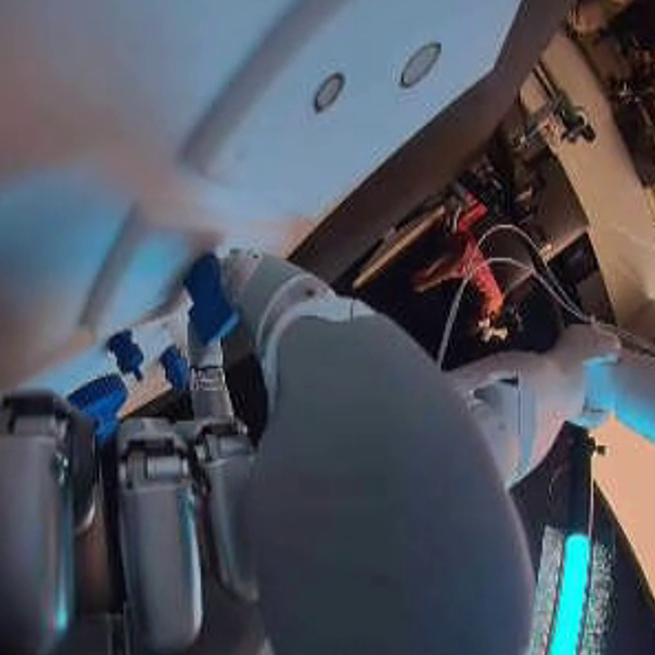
From the look of it, the surface at [45, 294] is 2.4 inches from the camera.
The surface at [140, 314] has a depth from the camera of 4.2 inches.
The surface at [331, 131] sits 4.4 inches from the camera.
Measured from the camera, the surface at [237, 226] is 4.9 inches away.
The surface at [78, 336] sits 3.6 inches from the camera.
The surface at [137, 336] lies at roughly 5.5 inches from the camera.
The range from the camera to the surface at [312, 71] is 3.0 inches.
The distance of the surface at [312, 71] from the surface at [237, 226] is about 2.6 inches.
